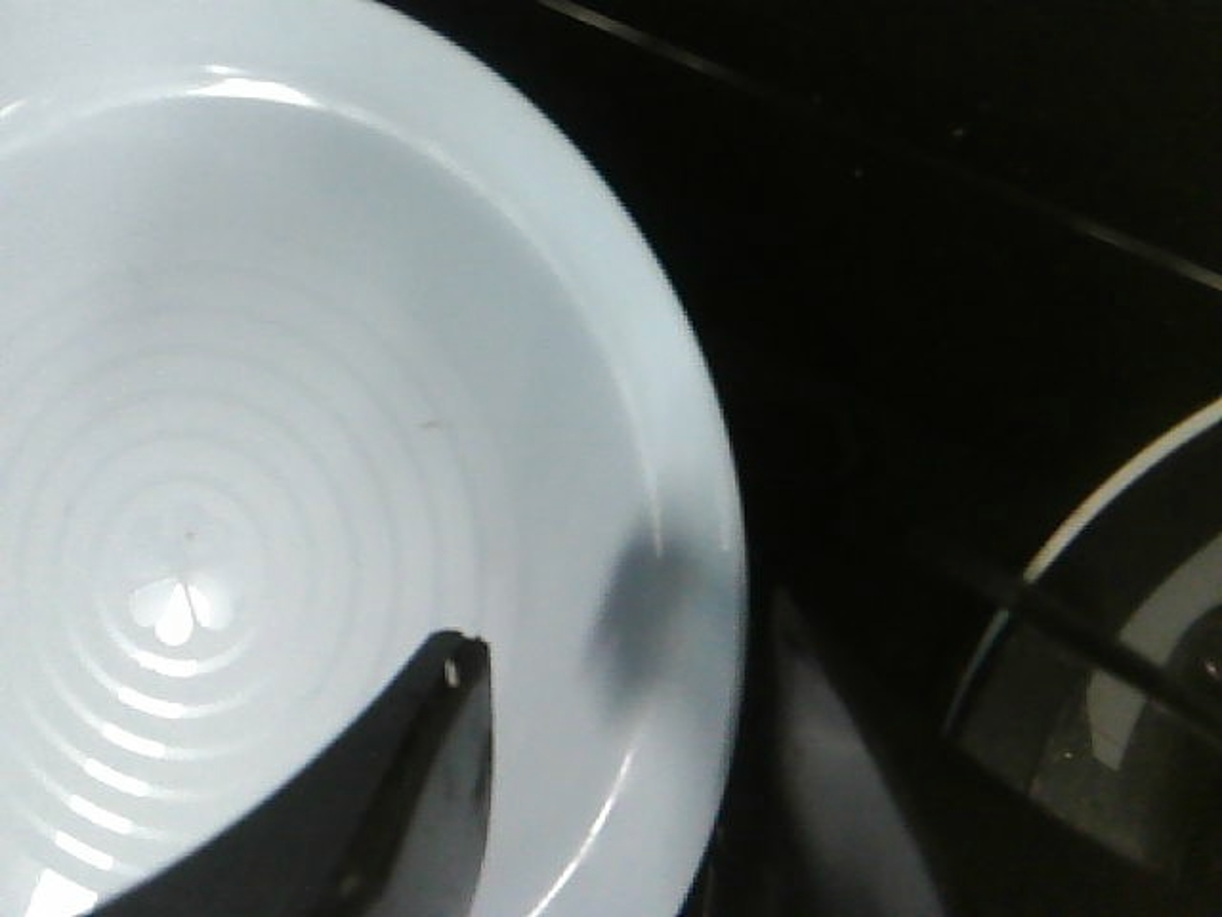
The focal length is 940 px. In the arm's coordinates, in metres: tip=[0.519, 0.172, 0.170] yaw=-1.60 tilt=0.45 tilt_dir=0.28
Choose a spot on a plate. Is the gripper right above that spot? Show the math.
Plate: at (289, 383)
Going straight down, the gripper lands at: (638, 680)
Error right in the picture ≈ -0.054 m
Error up in the picture ≈ 0.043 m
Picture right, in the arm's axes = (cos(yaw), sin(yaw)) = (cos(-1.60), sin(-1.60)) = (-0.029, -1.000)
Picture up, in the arm's axes = (-sin(yaw), cos(yaw)) = (1.000, -0.029)
Move = error right × picture right + error up × picture up = -0.054 × (-0.029, -1.000) + 0.043 × (1.000, -0.029) = (0.045, 0.053) m
Goal = tip + move = (0.519, 0.172) + (0.045, 0.053) = (0.564, 0.225) m
Distance to move = √(0.045² + 0.053²) = 0.070 m
Lined up (within 0.02 m)? 0.070 ≥ 0.02, so no
